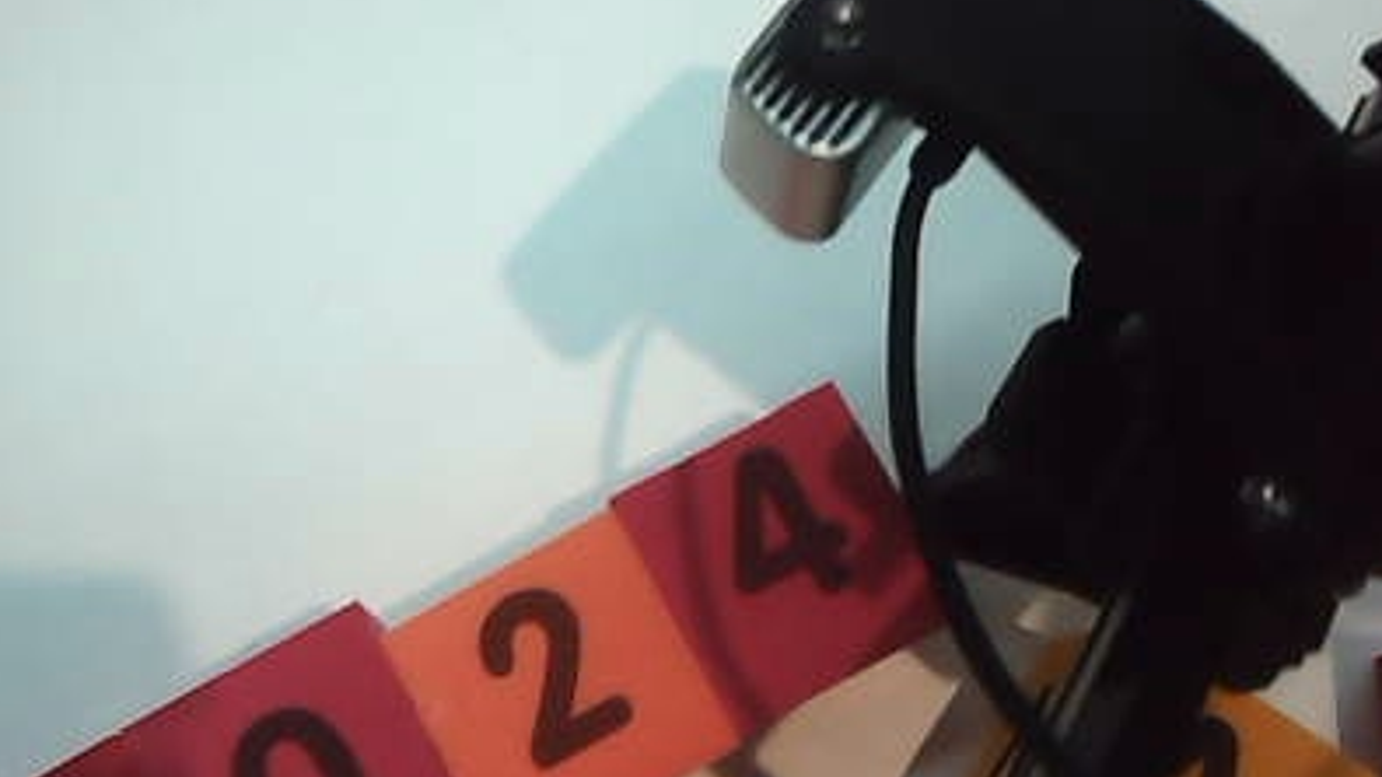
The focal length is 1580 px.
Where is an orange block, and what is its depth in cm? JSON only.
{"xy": [565, 701], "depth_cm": 29.6}
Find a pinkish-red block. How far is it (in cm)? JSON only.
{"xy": [774, 537], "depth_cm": 30.4}
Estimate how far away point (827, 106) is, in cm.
23.0
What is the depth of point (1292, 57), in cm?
38.2
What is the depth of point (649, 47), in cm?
38.8
